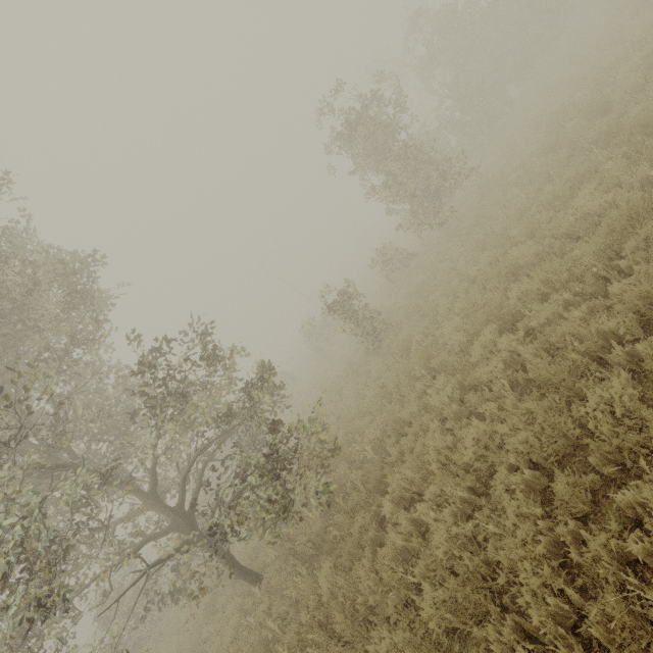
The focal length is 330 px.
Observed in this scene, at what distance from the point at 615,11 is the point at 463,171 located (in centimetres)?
841

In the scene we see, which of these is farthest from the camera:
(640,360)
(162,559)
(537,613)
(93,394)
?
(93,394)

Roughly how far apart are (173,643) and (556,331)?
15.4m

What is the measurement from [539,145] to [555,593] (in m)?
12.1

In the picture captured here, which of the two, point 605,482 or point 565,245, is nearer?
point 605,482

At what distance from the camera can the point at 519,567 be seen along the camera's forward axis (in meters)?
3.15

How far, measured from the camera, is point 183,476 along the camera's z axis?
803 centimetres

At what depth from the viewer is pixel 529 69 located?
18438mm

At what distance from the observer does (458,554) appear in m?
4.07

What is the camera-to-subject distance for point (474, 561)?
389 centimetres

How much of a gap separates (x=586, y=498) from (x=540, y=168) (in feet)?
31.3

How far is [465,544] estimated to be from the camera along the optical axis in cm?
418

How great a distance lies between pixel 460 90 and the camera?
1814 cm

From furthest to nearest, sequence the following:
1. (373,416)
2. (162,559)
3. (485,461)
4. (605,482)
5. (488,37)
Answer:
(488,37), (373,416), (162,559), (485,461), (605,482)

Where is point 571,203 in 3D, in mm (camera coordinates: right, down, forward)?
(5314, -2662, 7070)

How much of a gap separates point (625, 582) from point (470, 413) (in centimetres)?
359

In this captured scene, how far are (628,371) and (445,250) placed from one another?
947 cm

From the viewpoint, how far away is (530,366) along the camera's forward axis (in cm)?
520

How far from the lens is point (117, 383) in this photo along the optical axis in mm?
10820

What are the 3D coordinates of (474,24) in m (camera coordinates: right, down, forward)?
(8.16, -16.56, 17.94)

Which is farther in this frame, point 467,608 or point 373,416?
point 373,416

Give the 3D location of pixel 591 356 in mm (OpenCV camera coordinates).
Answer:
(3681, 418, 4539)

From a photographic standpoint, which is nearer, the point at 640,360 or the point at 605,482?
the point at 605,482
